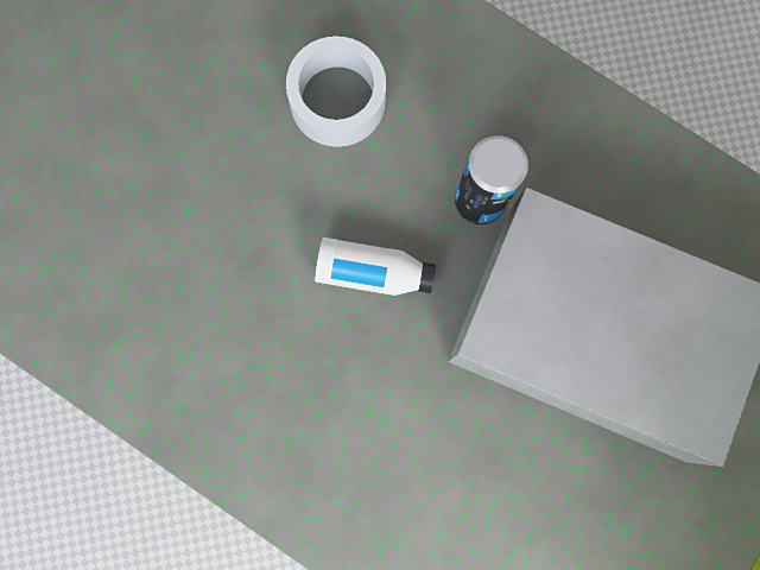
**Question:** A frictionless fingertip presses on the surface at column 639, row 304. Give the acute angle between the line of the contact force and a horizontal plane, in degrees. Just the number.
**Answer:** 90

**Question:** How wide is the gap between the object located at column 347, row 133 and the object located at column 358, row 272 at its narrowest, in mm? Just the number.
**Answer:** 103

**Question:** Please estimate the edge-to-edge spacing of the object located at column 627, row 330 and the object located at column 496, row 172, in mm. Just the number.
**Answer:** 6

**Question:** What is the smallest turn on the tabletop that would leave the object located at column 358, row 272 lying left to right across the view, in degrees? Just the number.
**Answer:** 10

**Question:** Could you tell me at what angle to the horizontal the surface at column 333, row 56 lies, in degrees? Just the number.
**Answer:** 90

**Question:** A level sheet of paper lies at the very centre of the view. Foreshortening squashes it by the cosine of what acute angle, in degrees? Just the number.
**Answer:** 9

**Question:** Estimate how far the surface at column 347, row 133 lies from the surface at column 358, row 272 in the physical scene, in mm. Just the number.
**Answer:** 143

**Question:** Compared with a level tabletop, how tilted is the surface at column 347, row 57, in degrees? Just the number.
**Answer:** 90

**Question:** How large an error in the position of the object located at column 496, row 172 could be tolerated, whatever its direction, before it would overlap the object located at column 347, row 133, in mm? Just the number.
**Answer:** 107

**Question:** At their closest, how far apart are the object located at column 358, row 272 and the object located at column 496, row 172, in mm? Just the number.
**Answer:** 60

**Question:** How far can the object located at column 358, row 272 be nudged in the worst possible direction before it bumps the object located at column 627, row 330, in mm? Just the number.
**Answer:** 43

